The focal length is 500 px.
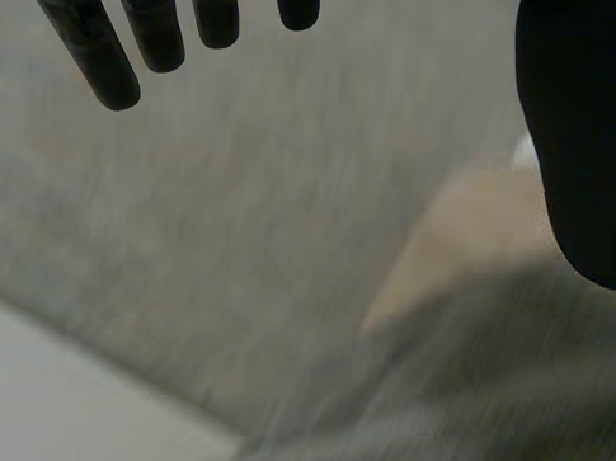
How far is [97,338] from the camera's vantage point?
552 millimetres

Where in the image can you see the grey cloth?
(478, 414)

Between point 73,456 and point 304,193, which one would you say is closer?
point 73,456

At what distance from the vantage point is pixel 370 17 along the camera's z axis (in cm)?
52.9

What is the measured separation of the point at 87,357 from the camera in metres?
0.547

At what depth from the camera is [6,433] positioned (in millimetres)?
433

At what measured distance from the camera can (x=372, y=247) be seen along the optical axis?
57.1 centimetres

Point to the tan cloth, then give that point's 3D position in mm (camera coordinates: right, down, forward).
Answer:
(470, 231), at (120, 1, 368)

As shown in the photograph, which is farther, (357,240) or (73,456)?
(357,240)

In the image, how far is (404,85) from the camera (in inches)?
21.47

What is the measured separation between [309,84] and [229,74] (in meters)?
0.086

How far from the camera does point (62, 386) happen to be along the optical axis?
1.646 ft

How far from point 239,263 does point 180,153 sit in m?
0.136

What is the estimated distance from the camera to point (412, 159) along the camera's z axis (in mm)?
560

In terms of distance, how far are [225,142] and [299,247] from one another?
14.0 cm

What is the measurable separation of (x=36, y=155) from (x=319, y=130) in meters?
0.297

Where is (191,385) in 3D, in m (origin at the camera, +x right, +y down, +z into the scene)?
(-0.133, 0.177, 0.574)

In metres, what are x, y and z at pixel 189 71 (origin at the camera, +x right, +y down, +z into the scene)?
(-0.124, -0.166, 0.517)
